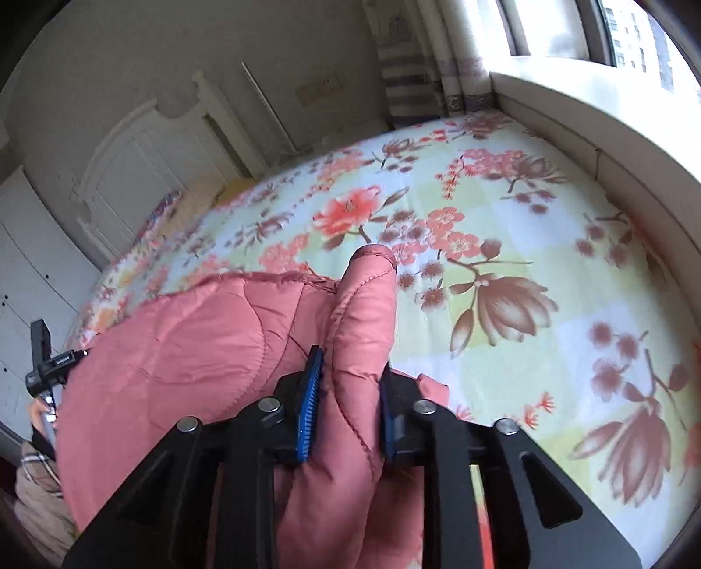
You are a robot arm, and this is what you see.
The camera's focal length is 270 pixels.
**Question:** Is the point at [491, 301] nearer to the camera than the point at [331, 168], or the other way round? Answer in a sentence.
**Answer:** The point at [491, 301] is nearer.

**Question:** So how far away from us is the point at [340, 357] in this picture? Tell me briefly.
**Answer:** Roughly 9.2cm.

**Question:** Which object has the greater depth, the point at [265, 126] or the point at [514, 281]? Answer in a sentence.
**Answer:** The point at [265, 126] sits farther back.

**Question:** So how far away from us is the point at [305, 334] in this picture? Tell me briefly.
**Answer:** 14.3cm, roughly.

